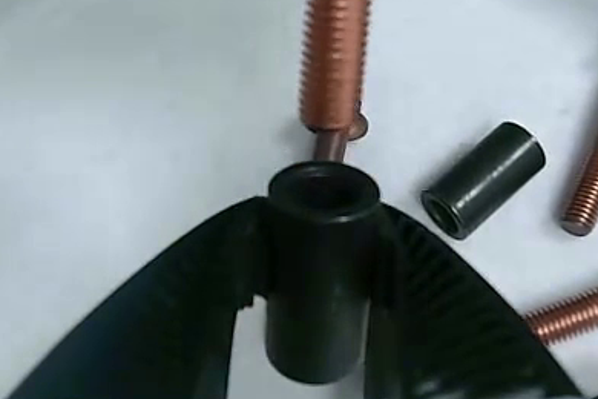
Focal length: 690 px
Across, is the black sleeve bigger than 2 inches?
A. No B. Yes
A
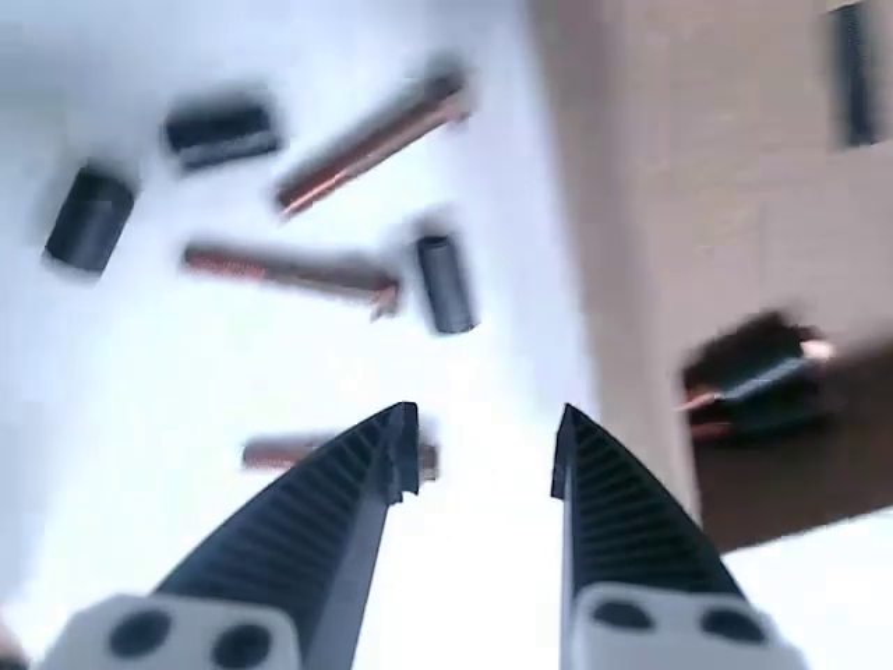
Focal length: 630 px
Across, is the sleeve bigger than 1 inch?
A. Yes B. No
B
